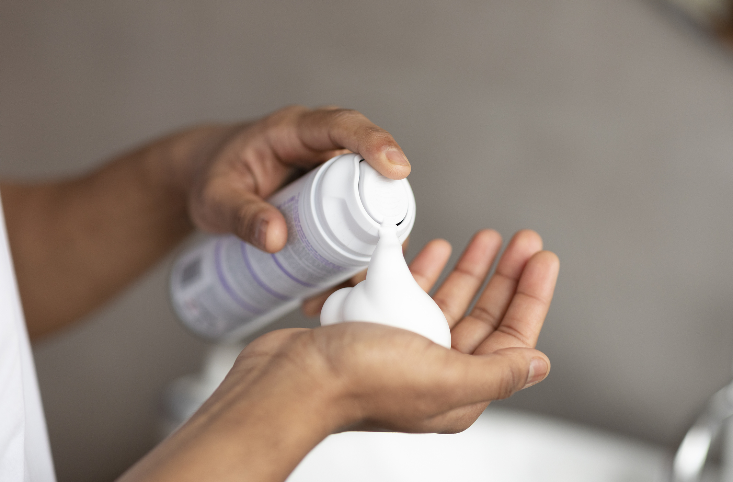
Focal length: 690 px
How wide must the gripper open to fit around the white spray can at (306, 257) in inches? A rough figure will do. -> About 2 inches across.
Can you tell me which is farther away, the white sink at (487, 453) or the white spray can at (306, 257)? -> I'd go with the white sink.
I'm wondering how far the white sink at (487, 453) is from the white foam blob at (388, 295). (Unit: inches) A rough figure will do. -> approx 13 inches
